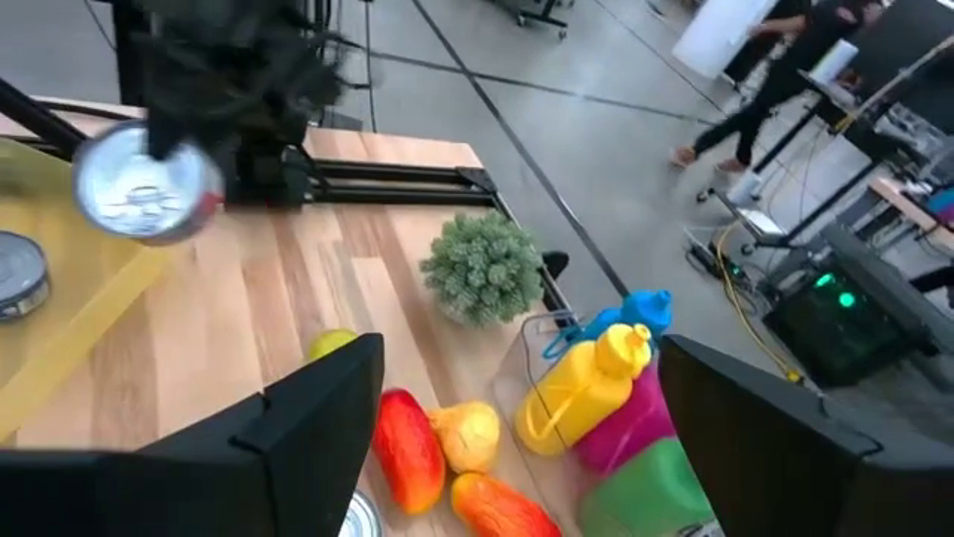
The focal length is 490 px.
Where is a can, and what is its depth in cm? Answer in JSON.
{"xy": [24, 281], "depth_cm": 41.3}
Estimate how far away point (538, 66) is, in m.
4.09
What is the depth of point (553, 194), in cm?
274.4
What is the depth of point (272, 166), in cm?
61.7
